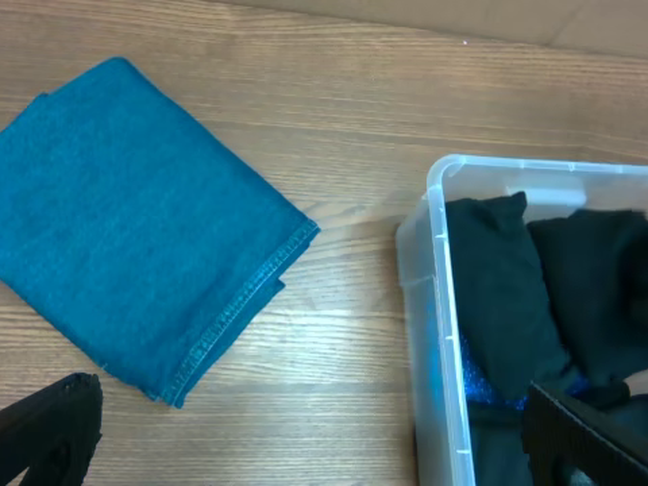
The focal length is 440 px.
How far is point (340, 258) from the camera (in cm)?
47.7
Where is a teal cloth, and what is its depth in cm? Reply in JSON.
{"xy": [119, 223], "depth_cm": 39.4}
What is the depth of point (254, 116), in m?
0.505
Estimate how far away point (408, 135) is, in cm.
53.4
